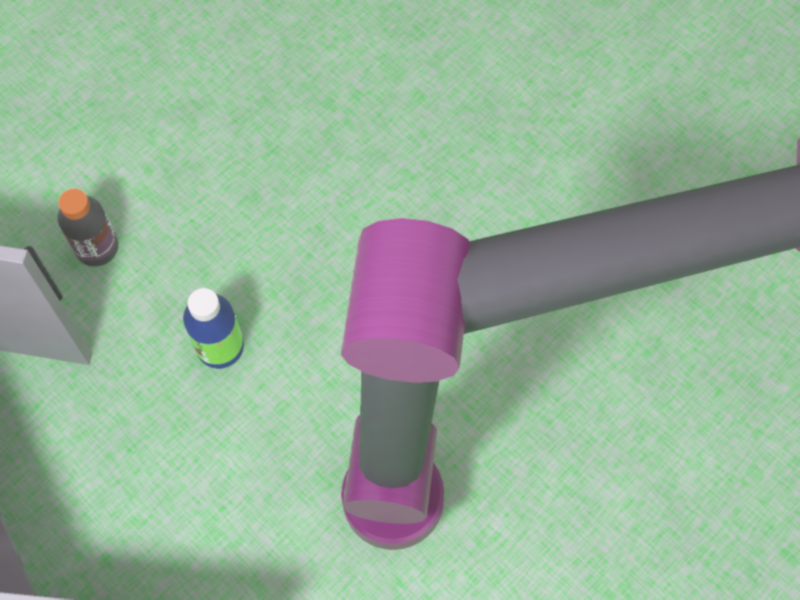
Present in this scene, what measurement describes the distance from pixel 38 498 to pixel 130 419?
123 mm

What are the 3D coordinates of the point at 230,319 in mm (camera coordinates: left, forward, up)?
(173, 1390, -20)

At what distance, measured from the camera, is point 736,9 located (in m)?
1.632

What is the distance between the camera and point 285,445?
4.681ft

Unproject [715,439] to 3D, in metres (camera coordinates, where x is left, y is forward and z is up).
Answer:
(-0.330, 1.420, -0.146)

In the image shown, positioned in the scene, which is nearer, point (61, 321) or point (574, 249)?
point (574, 249)

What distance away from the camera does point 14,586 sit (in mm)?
1356

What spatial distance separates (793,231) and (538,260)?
21.3cm

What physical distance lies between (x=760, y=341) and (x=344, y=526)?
0.488 meters

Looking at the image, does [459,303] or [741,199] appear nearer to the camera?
[459,303]

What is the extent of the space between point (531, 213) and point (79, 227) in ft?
1.628

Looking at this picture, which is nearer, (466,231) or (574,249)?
(574,249)

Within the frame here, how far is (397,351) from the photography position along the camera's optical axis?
2.903 ft

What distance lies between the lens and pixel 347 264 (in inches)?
59.39

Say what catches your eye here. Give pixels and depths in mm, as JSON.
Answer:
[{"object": "bottle", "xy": [87, 228], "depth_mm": 1440}]

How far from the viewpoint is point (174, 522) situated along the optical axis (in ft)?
4.582

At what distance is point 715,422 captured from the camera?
1.427 meters

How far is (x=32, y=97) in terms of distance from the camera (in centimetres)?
160.3
